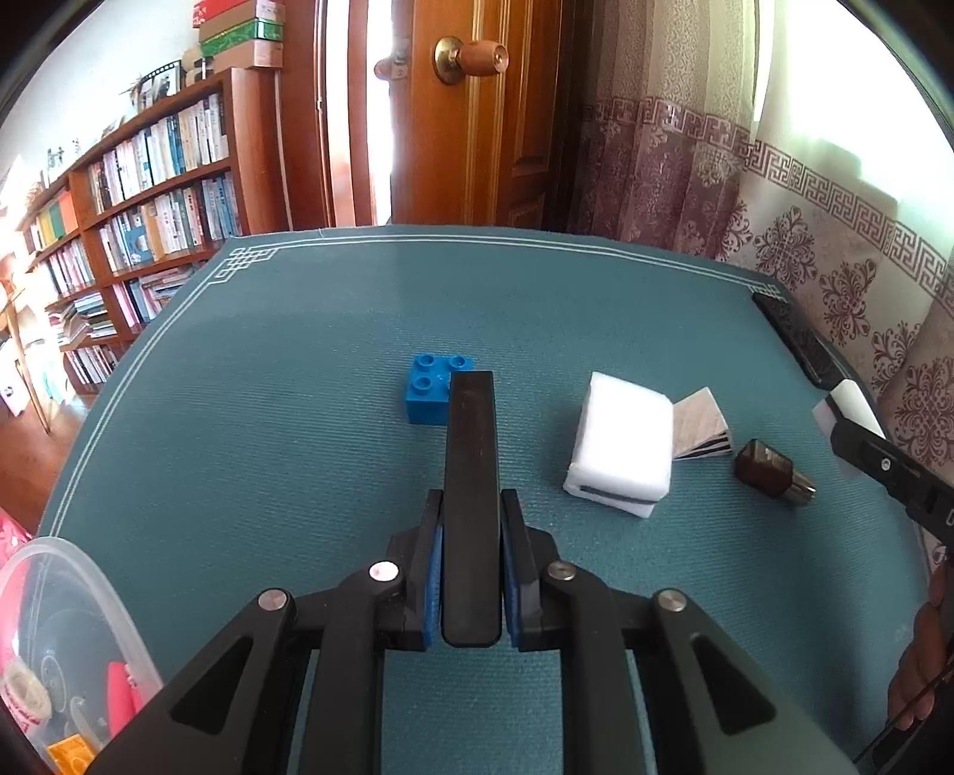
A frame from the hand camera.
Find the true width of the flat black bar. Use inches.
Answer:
about 0.6 inches
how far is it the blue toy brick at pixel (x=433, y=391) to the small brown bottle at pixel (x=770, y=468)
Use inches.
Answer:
about 7.5 inches
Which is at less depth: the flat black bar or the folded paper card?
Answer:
the flat black bar
